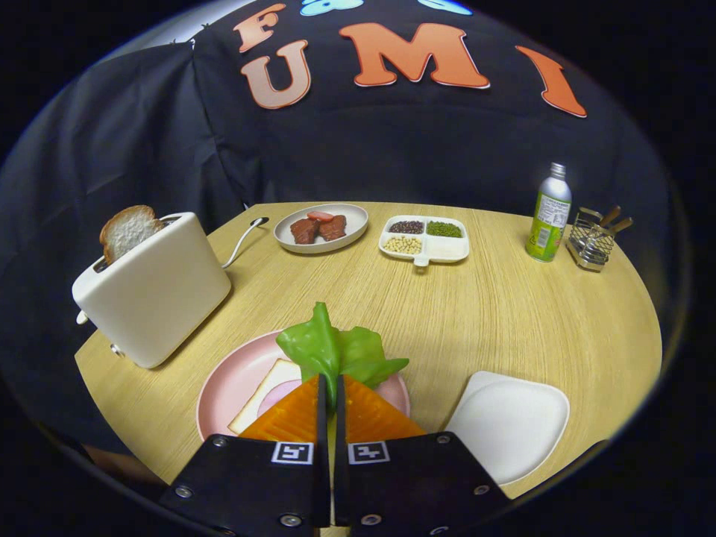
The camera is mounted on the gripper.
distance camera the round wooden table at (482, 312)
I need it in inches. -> 11.1 in
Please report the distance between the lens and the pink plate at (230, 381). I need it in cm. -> 20.3 cm
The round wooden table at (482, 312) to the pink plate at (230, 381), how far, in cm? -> 31.1 cm
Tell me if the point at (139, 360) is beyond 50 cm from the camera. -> no
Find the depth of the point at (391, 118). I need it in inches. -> 21.9 in
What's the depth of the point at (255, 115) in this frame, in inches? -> 27.7 in
